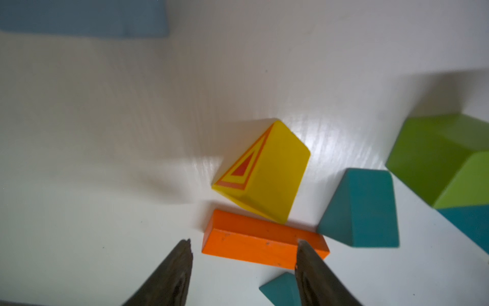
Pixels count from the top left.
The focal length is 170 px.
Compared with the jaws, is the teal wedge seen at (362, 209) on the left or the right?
right
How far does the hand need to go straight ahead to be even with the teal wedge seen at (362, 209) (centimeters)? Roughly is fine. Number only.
1
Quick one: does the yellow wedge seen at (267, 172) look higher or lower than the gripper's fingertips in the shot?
higher
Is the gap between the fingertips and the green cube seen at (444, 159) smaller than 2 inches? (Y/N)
N
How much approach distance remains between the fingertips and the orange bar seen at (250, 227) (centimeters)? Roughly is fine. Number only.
2
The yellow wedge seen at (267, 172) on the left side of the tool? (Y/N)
N
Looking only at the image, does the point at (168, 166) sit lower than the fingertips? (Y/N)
N
